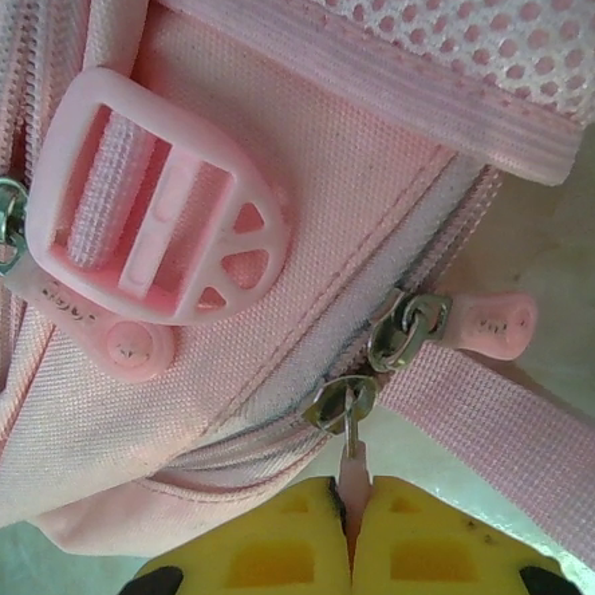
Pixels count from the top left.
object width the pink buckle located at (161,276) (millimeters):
39
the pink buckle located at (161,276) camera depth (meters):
0.082
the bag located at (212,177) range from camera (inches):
2.9
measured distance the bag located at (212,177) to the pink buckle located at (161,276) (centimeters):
1.9
